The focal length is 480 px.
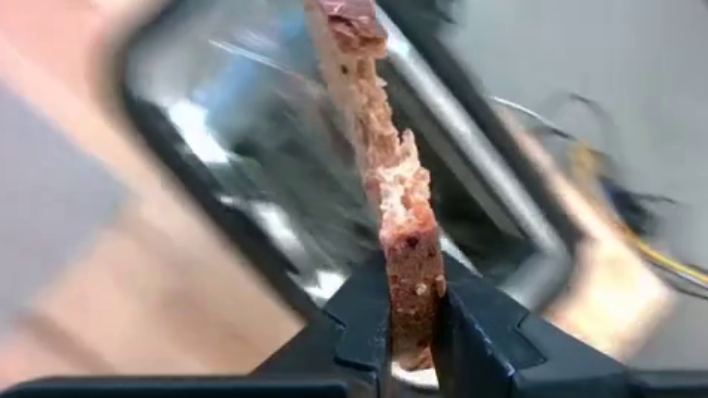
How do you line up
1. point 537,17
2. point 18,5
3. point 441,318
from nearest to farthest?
1. point 441,318
2. point 18,5
3. point 537,17

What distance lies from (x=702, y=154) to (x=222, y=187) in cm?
158.5

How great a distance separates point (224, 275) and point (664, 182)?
147.0 centimetres

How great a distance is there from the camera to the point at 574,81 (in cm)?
135.6

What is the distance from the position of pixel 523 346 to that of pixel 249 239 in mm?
330

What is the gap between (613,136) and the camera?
1.386m

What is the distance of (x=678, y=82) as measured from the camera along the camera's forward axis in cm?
141.1

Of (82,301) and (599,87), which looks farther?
(599,87)

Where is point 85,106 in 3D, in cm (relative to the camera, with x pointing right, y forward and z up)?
(-19.6, 35.9, 6.8)

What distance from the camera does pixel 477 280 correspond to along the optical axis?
0.088 m

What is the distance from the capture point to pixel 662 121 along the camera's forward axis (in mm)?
1405

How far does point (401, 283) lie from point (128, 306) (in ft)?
1.137

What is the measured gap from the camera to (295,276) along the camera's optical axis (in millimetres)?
383

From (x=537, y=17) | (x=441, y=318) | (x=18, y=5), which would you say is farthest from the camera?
(x=537, y=17)

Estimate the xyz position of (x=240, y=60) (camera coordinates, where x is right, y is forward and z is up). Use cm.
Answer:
(-8.5, 36.8, 10.5)

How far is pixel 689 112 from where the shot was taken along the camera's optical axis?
4.655 feet

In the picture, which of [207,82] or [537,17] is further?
[537,17]

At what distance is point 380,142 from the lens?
0.293ft

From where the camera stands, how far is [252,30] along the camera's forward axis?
1.211 ft

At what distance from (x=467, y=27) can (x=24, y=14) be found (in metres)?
1.152

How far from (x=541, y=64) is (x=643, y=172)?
45.3cm

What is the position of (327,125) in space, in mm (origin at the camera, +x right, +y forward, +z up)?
(-20, 378, 57)

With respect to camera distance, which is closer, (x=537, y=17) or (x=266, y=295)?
(x=266, y=295)
